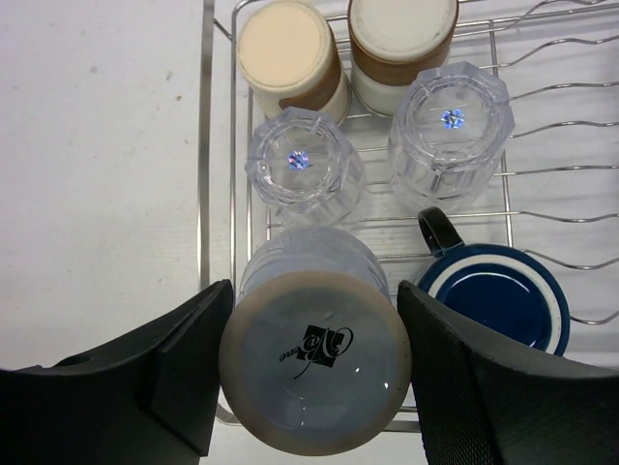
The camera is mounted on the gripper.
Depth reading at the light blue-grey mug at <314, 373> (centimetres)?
Approximately 13.0 centimetres.
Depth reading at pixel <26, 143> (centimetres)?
Approximately 40.2 centimetres.
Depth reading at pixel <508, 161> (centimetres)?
Approximately 31.8 centimetres.
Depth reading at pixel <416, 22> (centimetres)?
Approximately 22.9 centimetres.
